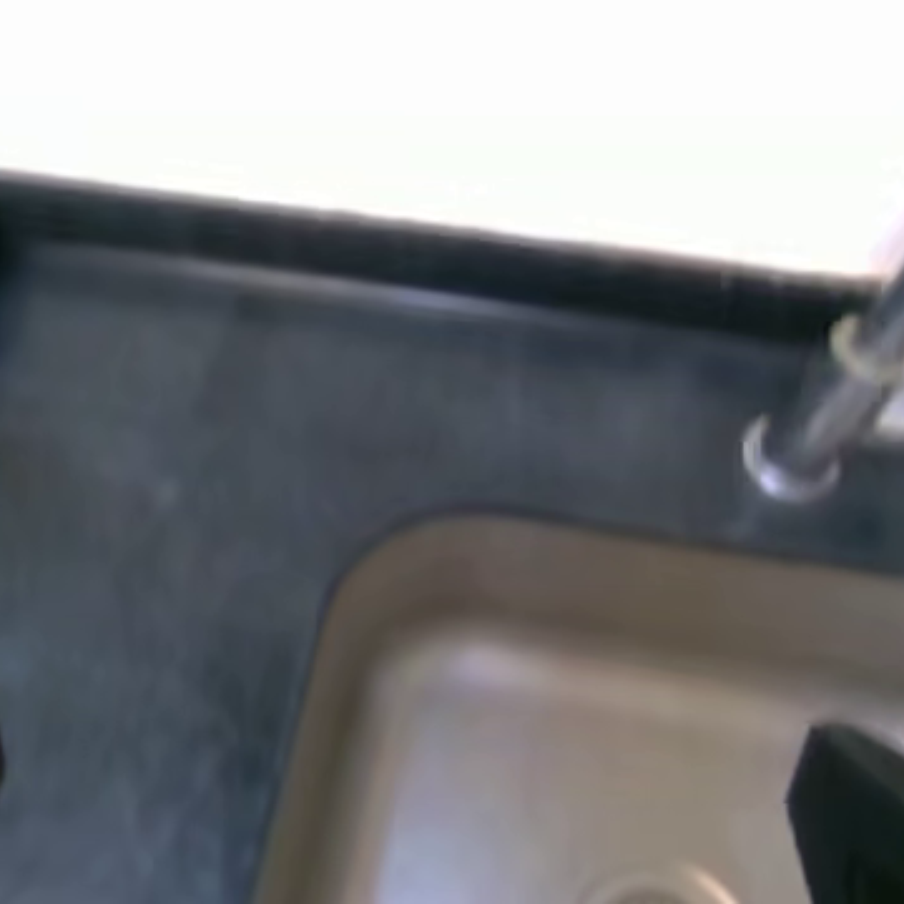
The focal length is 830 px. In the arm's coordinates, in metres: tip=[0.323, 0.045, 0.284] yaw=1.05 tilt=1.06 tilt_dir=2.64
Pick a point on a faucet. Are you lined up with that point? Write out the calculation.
Faucet: pixel (865, 392)
Going straight down, the gripper lands at: (410, 897)
Error right in the picture ~ 0.195 m
Error up in the picture ~ 0.194 m
Picture right, in the arm's axes = (cos(yaw), sin(yaw)) = (cos(1.05), sin(1.05)) = (0.498, 0.867)
Picture up, in the arm's axes = (-sin(yaw), cos(yaw)) = (-0.867, 0.498)
Move = error right * picture right + error up * picture up = 0.195 * (0.498, 0.867) + 0.194 * (-0.867, 0.498) = (-0.071, 0.266) m
Goal = tip + move = (0.323, 0.045) + (-0.071, 0.266) = (0.252, 0.311) m
Length of the move = sqrt((-0.071)**2 + 0.266**2) = 0.275 m
Lined up (within 0.02 m)? 0.275 >= 0.02, so no
